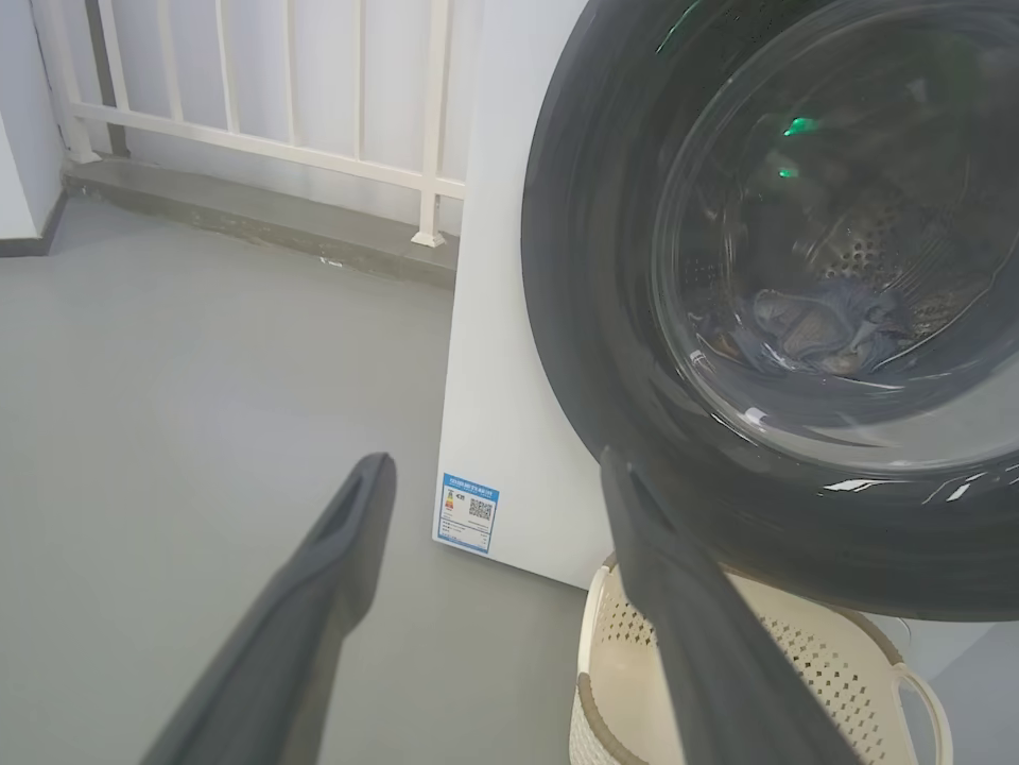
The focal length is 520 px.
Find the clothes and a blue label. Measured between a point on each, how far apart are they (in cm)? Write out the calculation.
Clothes: pixel (816, 328), depth ≈ 50.5 cm
Blue label: pixel (468, 513), depth ≈ 60.7 cm
Offset in the image plane ≈ 40.7 cm
Depth offset = 60.7 - 50.5 = 10.2 cm
Total distance = √(offset in the image plane² + depth offset²) = √(40.7² + 10.2²) = 42.0 cm
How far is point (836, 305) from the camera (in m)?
0.479
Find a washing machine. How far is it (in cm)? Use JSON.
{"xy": [513, 350], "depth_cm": 47.8}
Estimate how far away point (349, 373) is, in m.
0.959
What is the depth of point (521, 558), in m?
0.624
